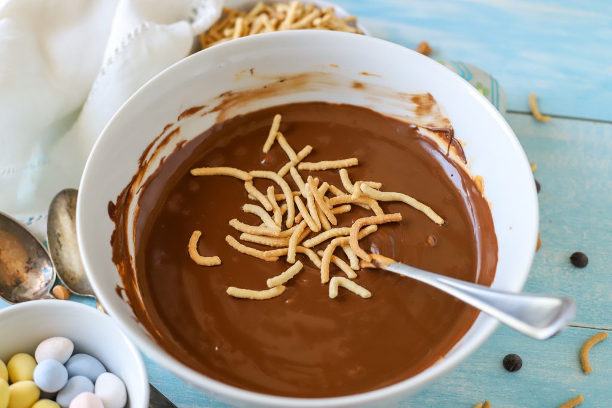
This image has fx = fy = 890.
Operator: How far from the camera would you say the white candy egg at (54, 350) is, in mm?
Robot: 437 mm
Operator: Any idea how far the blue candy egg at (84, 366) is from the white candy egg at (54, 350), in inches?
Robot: 0.7 in
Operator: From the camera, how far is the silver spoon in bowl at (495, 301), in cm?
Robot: 38.0 cm
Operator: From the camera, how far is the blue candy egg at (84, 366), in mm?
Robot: 437 mm
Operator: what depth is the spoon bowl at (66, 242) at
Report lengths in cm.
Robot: 49.1 cm
